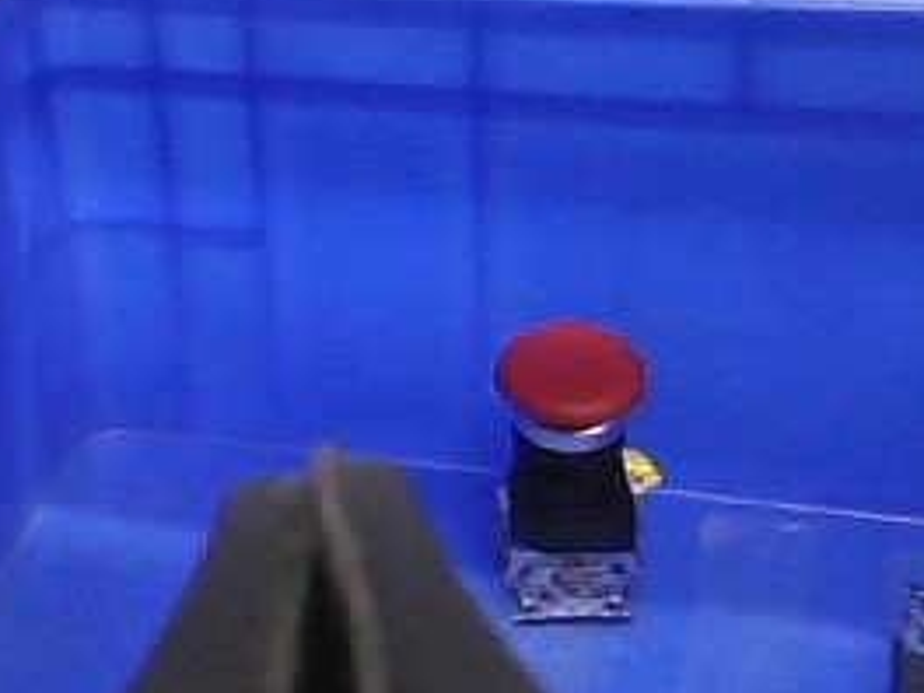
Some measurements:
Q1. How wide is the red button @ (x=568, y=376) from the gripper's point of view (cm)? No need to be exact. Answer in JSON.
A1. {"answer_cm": 4}

